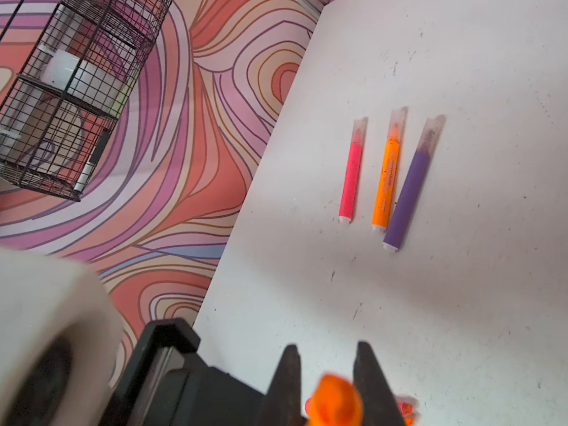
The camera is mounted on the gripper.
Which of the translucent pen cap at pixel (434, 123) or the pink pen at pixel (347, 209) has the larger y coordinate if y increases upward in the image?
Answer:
The translucent pen cap.
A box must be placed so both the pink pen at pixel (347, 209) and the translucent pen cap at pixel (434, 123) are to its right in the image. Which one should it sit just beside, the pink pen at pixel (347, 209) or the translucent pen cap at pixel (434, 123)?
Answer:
The pink pen.
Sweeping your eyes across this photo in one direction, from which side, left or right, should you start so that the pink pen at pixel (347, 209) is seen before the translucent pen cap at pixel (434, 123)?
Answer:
Left.
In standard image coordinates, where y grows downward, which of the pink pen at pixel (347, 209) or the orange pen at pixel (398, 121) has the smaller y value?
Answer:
The orange pen.
